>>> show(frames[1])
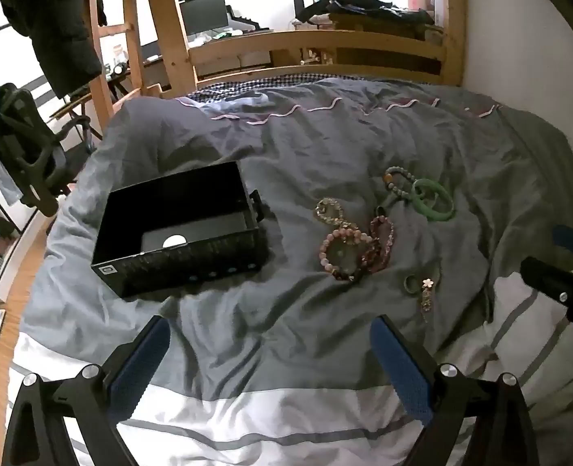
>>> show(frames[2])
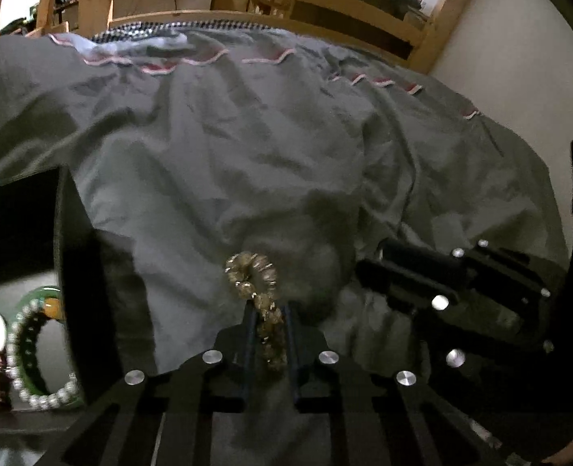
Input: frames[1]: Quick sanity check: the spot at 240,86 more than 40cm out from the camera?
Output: yes
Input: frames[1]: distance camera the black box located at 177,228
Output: 30.4cm
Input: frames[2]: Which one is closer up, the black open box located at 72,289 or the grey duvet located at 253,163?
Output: the black open box
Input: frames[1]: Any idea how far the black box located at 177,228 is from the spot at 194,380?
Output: 19.3cm
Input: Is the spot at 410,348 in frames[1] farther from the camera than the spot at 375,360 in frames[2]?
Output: no
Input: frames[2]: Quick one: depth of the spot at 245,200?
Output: 15.1cm
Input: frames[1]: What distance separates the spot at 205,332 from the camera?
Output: 21.0cm
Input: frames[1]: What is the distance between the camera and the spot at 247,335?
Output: 21.7cm
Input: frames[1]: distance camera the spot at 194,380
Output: 18.1cm
